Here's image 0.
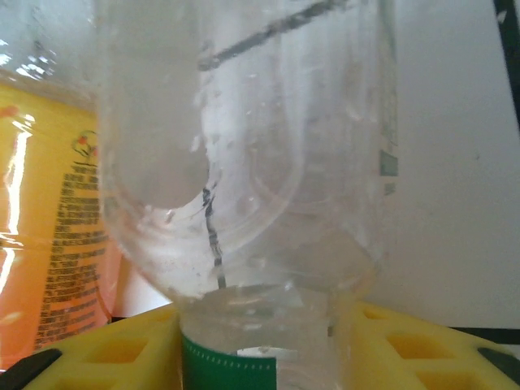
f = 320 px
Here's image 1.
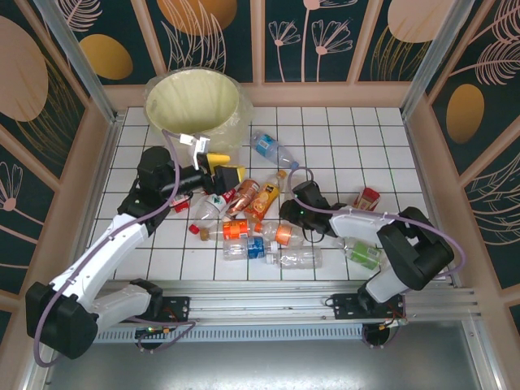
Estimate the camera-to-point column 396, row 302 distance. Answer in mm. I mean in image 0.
92

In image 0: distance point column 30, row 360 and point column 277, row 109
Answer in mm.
90

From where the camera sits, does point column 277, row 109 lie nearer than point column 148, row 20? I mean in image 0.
Yes.

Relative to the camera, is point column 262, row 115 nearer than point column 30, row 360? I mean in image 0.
No.

